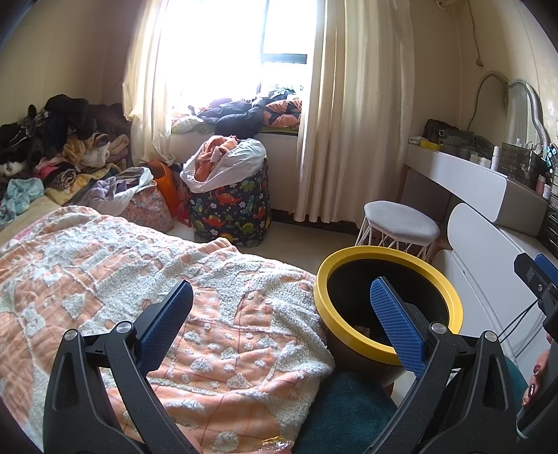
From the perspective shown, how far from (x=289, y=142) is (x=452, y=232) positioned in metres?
1.095

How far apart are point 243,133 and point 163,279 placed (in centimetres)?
125.0

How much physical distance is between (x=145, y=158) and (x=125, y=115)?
0.490 meters

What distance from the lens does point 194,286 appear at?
1.055ft

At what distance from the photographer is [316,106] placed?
1100 mm

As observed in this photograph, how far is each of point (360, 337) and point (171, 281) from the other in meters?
0.291

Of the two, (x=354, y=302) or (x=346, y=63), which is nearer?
(x=354, y=302)

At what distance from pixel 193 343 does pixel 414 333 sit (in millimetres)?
249

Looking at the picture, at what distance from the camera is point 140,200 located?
1154 millimetres

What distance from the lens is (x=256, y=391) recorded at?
0.176 m

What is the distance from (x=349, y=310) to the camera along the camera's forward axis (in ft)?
1.476

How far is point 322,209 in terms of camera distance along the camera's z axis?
1.403 meters

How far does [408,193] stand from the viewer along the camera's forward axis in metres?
1.270

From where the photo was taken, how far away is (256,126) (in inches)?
52.70

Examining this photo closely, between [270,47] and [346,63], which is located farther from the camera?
[270,47]

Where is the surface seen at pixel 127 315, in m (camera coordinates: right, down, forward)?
(-0.215, 0.127, 0.235)

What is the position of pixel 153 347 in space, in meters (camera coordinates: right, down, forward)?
(-0.048, 0.047, 0.065)

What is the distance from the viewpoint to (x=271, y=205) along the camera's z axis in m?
1.558

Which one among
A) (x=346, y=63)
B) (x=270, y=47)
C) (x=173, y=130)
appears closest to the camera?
(x=346, y=63)

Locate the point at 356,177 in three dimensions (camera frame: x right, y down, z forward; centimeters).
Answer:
(49.4, -31.0, 130.0)

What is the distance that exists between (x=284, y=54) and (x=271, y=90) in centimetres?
66.4

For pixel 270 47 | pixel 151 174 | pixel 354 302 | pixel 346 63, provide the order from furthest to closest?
pixel 270 47 → pixel 151 174 → pixel 346 63 → pixel 354 302
